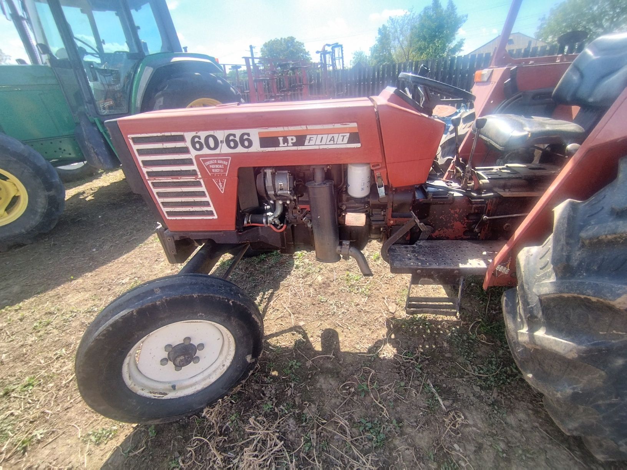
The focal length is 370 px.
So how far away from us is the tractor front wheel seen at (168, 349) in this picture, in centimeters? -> The depth is 134.8 cm.
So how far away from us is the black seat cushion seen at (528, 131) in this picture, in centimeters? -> The depth is 138.6 cm.
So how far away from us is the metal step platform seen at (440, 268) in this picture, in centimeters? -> The depth is 145.4 cm.
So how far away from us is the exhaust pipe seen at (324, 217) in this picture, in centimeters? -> The depth is 146.6 cm.
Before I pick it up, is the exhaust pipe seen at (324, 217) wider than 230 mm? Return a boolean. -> false
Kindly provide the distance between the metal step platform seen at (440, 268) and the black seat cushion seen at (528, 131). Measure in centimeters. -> Around 61.3 cm.
